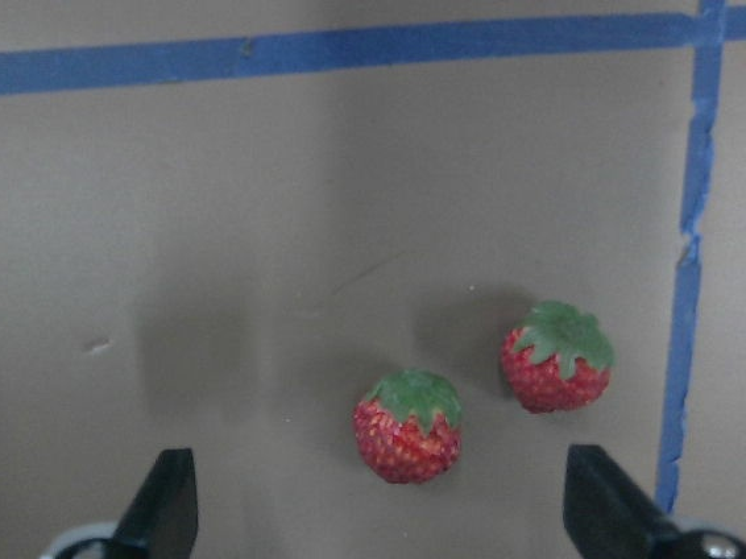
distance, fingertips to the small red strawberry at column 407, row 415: 0.7 in
